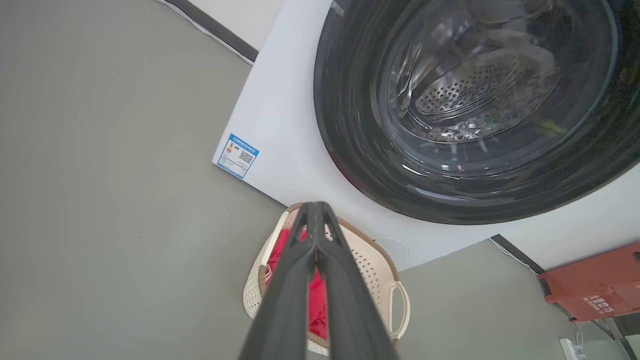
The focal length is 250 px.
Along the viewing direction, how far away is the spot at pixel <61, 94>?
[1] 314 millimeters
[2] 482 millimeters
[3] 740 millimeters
2
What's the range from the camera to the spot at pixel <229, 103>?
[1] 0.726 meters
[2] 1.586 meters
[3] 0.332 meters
1
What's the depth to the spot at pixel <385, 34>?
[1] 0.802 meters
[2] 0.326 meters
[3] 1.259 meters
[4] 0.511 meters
2
